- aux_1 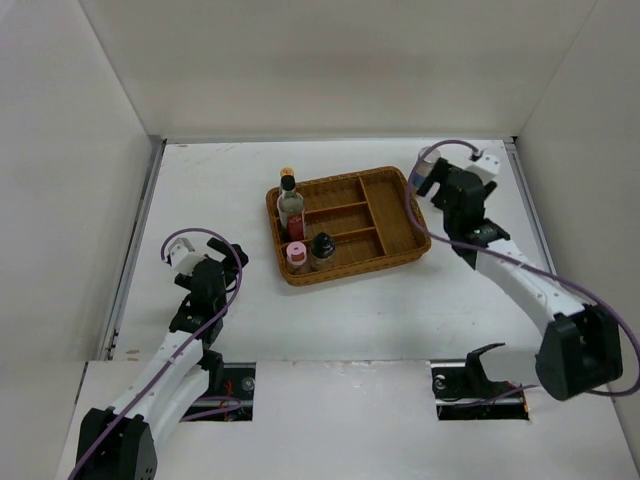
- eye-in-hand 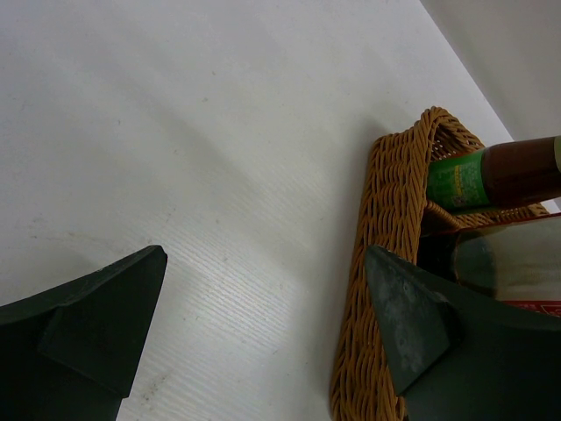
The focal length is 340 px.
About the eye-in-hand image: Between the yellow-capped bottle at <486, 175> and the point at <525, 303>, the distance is 9.6 centimetres.
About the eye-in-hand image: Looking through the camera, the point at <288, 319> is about 24.9 centimetres away.
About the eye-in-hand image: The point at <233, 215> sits 23.9 centimetres from the camera.
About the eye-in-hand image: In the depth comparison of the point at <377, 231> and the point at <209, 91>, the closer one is the point at <209, 91>.
